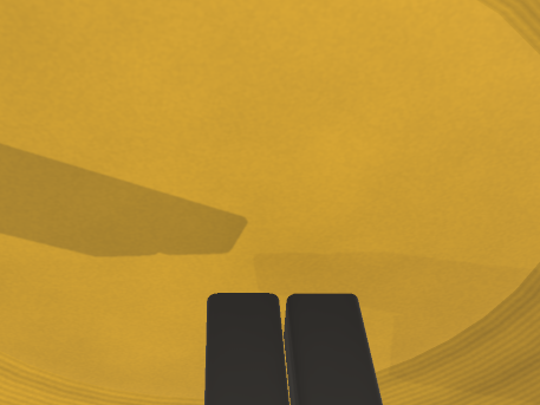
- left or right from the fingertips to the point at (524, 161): right
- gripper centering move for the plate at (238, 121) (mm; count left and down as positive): 7, -33
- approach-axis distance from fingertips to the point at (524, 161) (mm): 7
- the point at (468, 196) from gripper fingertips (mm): 35
